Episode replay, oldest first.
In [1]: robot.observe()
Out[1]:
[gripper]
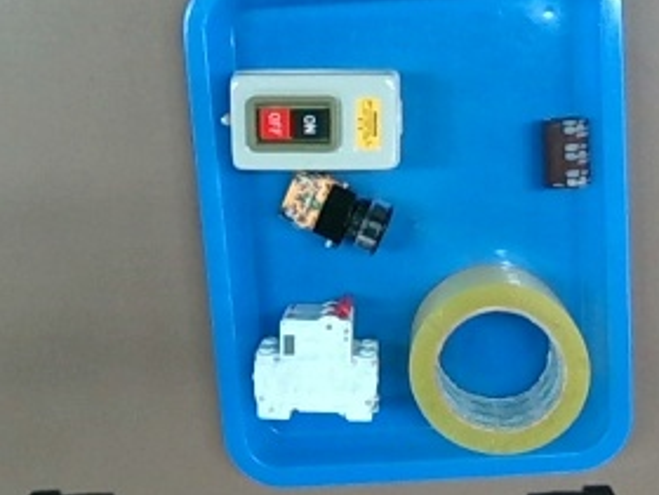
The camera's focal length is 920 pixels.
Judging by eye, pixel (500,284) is 22.1in from the camera.
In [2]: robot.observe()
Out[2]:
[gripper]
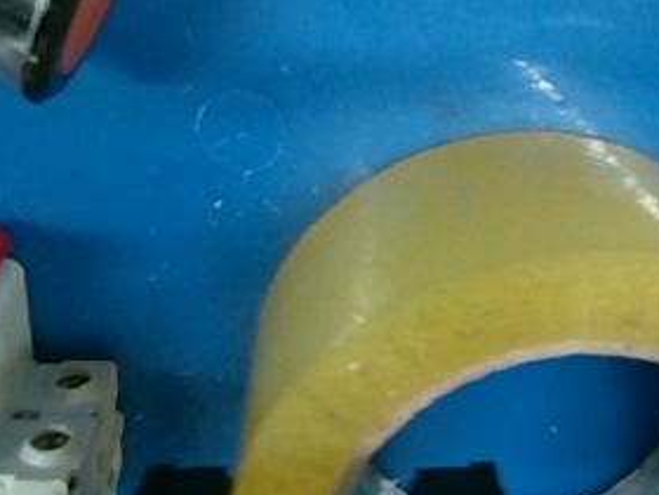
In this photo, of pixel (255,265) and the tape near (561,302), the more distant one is pixel (255,265).
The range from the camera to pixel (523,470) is 8.2in.
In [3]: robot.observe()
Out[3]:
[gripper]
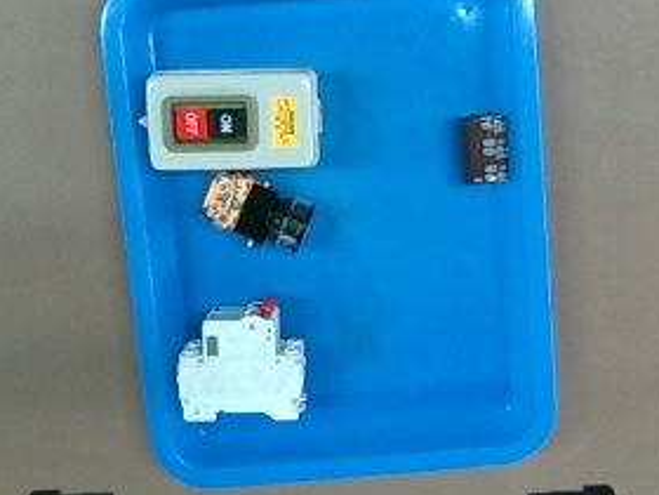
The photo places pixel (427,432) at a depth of 24.3in.
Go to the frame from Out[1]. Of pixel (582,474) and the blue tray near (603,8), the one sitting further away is pixel (582,474).
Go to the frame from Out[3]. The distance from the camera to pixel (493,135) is 22.2in.
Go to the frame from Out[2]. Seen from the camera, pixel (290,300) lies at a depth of 6.3in.
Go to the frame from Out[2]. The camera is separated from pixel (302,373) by 5.2in.
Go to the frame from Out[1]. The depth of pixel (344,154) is 21.3in.
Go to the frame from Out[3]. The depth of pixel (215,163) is 21.5in.
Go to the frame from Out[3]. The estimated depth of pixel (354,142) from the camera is 23.2in.
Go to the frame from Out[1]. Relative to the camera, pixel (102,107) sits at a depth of 23.4in.
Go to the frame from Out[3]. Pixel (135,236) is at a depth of 22.9in.
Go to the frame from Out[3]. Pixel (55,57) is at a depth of 23.1in.
